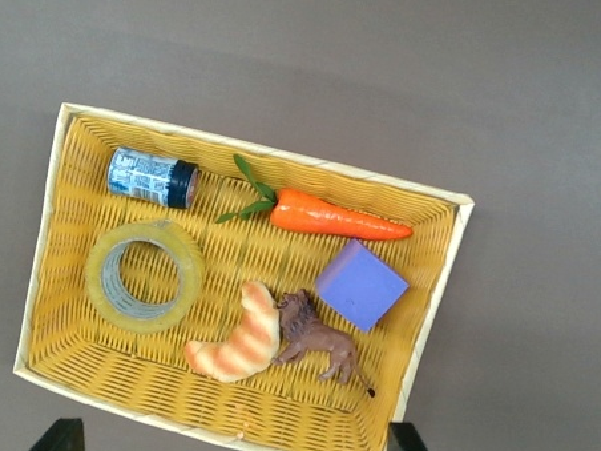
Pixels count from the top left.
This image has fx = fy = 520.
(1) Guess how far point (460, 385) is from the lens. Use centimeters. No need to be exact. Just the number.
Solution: 55
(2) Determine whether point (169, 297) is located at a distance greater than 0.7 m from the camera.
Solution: No.
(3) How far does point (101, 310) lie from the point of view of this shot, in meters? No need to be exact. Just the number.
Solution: 0.50
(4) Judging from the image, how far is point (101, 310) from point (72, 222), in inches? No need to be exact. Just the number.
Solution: 4
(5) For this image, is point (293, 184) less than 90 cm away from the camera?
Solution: Yes.
